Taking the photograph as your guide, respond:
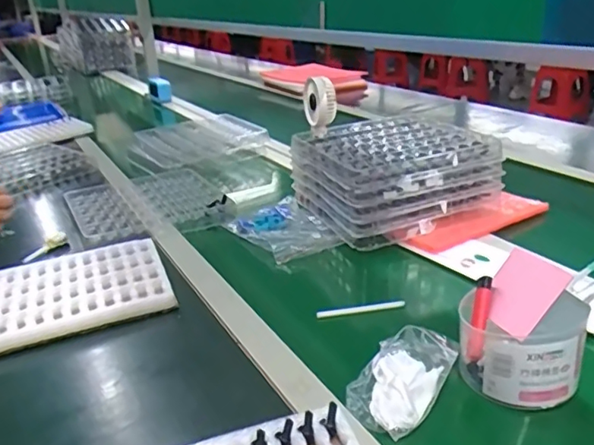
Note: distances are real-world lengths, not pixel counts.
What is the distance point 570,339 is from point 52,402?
491 millimetres

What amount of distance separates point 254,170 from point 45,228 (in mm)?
441

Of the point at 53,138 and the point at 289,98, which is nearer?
the point at 53,138

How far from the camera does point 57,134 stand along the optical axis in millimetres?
1398

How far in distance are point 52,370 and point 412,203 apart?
506mm

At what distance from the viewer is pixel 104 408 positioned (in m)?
0.546

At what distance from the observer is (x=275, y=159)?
4.108ft

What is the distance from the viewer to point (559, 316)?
0.497 m

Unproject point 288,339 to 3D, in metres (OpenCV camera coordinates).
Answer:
(-0.014, 0.183, 0.875)

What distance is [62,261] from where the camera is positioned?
2.561ft

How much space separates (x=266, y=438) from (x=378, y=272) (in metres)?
0.422

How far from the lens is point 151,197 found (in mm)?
990

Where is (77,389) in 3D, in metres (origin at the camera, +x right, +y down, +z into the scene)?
(-0.223, 0.169, 0.570)

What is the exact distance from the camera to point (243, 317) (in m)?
0.623

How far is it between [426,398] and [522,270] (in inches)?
6.10

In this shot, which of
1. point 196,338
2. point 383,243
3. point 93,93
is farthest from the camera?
point 93,93

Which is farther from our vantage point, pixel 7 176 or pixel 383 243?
pixel 7 176

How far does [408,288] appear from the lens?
849 millimetres

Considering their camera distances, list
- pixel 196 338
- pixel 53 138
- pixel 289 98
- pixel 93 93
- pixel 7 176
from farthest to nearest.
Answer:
pixel 93 93
pixel 289 98
pixel 53 138
pixel 7 176
pixel 196 338

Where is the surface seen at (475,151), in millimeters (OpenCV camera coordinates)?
(265, -105, 830)

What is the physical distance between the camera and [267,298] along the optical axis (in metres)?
0.840

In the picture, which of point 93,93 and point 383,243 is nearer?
point 383,243

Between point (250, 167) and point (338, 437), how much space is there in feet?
2.762
